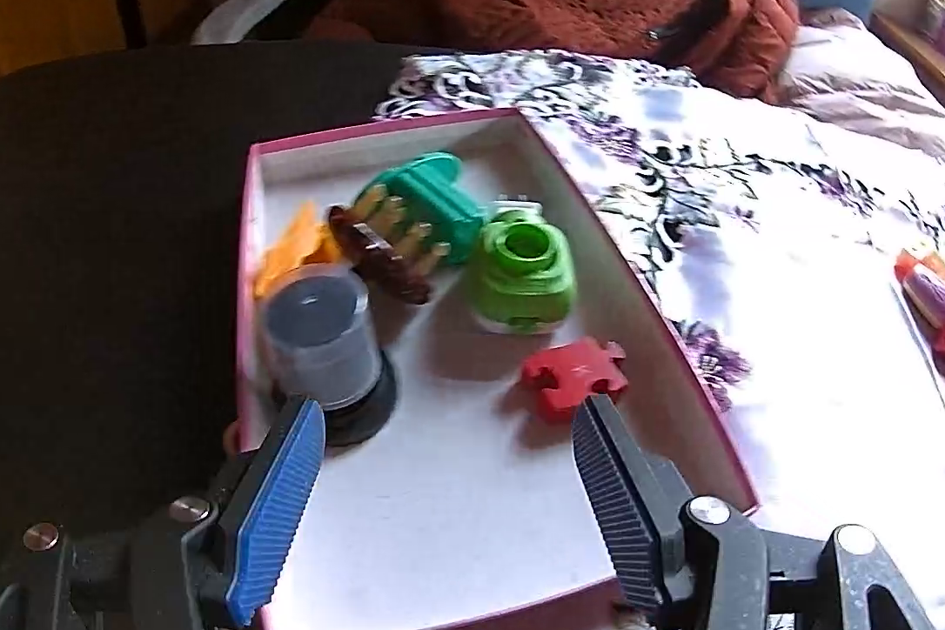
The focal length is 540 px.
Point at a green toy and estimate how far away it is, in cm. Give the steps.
Position in the image: (522, 274)
Opposite edges: (465, 269), (574, 269)
Apparent size = 574 - 465 = 109 px
True size ≈ 5.2 cm
Depth = focal length * true size / apparent size = 540 * 5.2 / 109 = 25.8 cm
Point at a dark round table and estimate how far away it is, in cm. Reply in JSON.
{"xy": [50, 194], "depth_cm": 35.2}
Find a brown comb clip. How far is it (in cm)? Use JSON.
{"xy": [385, 250], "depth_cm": 23.3}
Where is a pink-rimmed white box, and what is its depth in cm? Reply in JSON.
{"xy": [478, 515], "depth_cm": 19.9}
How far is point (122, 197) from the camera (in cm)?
34.7
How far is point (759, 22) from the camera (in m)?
0.626
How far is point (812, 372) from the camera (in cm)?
24.8
